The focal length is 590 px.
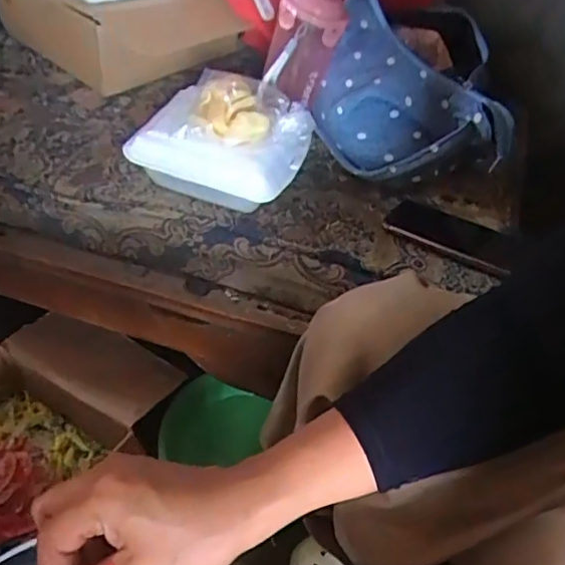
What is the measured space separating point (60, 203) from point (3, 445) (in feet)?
1.050

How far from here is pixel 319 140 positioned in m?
0.774

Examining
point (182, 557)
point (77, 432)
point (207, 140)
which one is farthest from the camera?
point (77, 432)

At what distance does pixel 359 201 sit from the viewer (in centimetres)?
72.3

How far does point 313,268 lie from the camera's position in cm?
62.3

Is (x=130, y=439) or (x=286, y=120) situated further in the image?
(x=130, y=439)

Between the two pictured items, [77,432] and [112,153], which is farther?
[77,432]

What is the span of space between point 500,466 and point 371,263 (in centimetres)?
27.8

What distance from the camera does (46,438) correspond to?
30.05 inches

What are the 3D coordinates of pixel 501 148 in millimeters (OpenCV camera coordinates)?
(250, -153, 675)

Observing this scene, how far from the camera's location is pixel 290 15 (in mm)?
666

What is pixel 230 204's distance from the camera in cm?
65.8

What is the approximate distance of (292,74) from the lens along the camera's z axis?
0.709 meters

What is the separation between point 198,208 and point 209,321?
0.417ft

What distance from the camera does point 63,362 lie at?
757 mm

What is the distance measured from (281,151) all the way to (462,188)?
0.885 ft

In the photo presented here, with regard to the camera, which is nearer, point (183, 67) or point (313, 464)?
point (313, 464)

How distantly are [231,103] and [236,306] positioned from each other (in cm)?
21.4

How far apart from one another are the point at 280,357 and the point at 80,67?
1.633 ft

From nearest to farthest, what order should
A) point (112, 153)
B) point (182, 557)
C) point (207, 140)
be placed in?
point (182, 557) < point (207, 140) < point (112, 153)

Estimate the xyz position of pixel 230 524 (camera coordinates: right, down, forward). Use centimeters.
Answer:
(-2.8, 12.9, 31.1)

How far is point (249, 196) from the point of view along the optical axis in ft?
2.141

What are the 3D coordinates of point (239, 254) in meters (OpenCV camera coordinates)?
(-0.047, -0.030, 0.636)
